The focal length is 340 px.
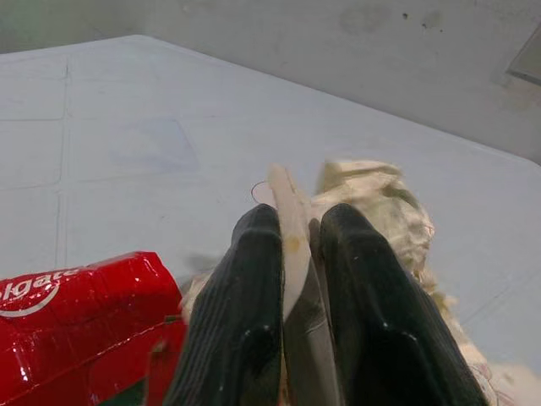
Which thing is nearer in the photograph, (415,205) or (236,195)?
(415,205)

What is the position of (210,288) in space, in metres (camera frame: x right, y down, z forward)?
(-0.012, 0.017, 0.065)

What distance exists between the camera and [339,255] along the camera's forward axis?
0.243 feet

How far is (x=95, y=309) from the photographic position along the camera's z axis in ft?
0.476

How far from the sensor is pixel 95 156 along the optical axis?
294 millimetres

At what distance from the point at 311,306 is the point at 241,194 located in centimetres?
22.6

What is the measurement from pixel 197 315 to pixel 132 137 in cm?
31.0

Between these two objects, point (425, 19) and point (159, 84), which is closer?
point (159, 84)

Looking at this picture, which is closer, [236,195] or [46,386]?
[46,386]

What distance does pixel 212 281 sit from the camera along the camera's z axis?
0.067 meters

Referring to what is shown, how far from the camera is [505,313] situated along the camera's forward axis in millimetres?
265

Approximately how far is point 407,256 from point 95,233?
19.1 cm

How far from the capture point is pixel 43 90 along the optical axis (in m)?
0.370

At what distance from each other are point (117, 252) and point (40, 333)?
8.5 centimetres

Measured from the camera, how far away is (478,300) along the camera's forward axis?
27.0 cm

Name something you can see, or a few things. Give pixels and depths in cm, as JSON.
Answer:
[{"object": "red box", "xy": [76, 313], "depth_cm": 14.2}, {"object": "beige paper", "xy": [372, 191], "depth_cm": 13.4}]

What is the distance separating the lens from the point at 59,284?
0.475ft

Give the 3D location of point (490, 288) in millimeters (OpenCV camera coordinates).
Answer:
(183, 77, 286)
